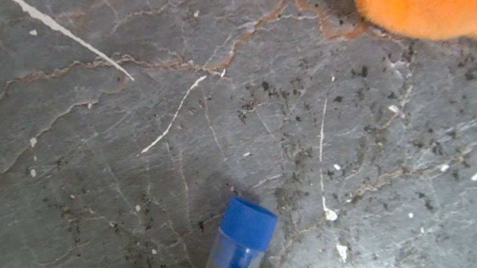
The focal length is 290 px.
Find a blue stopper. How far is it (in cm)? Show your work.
Location: (248, 224)
Edge pixels: (224, 215), (272, 234)
Apparent size = √((272 − 224)² + (234 − 215)²) = 52 px
Physical size ≈ 1.6 cm
Depth = focal length × physical size ÷ apparent size = 290 × 1.6 ÷ 52 = 8.9 cm
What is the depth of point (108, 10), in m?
0.099
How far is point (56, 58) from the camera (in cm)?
9.9
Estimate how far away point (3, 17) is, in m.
0.099
